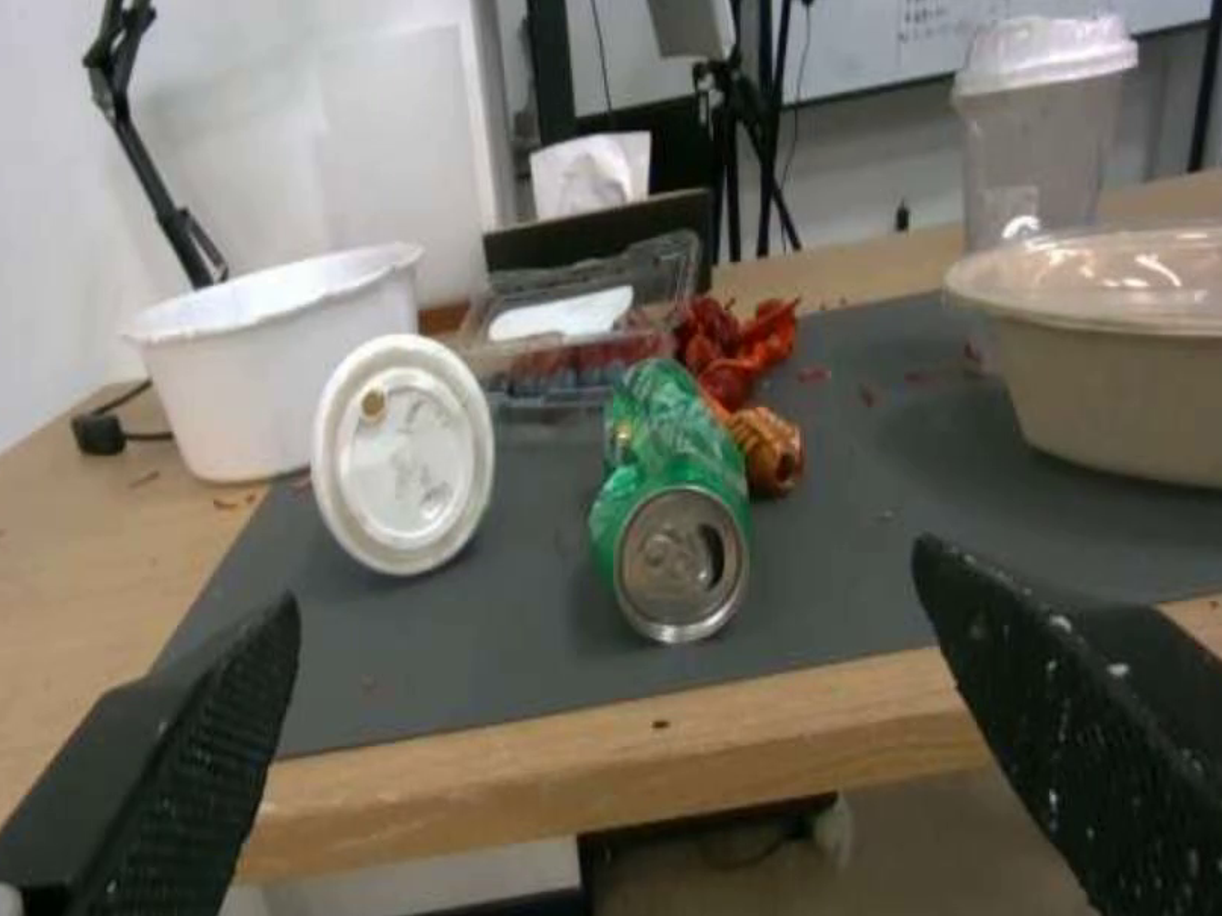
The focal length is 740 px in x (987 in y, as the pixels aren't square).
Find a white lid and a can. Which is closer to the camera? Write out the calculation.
White lid: at (402, 423), depth ≈ 36.0 cm
Can: at (670, 526), depth ≈ 28.6 cm
Compare the depths: 28.6 < 36.0
Answer: can
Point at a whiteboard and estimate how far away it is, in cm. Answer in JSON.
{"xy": [886, 29], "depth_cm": 233.5}
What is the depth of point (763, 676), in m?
0.277
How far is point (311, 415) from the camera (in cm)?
52.0
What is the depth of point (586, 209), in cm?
78.3
